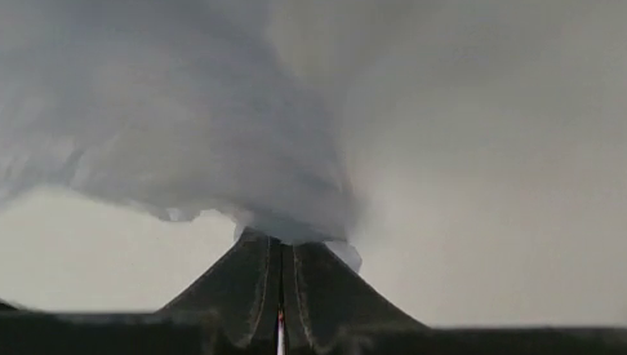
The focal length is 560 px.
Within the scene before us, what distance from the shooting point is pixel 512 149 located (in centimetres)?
15.8

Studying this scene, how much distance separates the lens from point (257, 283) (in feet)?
0.296

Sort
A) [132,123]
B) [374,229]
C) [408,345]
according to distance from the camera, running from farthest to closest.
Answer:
[374,229]
[132,123]
[408,345]

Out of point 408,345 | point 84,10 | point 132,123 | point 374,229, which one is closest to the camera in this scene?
point 408,345

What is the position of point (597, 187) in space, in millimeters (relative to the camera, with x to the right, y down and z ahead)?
(83, 3, 166)

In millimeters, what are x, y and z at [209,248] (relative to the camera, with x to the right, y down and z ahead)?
(-34, 23, 183)

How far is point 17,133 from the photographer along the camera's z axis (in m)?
0.156

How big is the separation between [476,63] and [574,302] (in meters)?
0.102

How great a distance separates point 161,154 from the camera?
160 millimetres

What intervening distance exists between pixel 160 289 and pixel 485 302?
0.113 metres

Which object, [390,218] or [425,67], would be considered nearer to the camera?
[425,67]

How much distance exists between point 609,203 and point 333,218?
0.082 m

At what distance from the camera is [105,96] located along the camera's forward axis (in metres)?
0.148

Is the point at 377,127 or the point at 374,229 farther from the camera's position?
the point at 374,229

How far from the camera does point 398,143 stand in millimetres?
157

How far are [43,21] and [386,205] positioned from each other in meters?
0.108

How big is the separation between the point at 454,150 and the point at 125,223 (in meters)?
0.104

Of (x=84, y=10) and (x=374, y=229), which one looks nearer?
(x=84, y=10)

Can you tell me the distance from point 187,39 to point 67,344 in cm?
11.6

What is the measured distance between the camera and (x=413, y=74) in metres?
0.144

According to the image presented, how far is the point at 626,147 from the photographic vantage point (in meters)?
0.157

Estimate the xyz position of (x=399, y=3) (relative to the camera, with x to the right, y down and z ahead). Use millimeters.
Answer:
(20, -42, 132)

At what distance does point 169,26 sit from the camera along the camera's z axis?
0.445ft
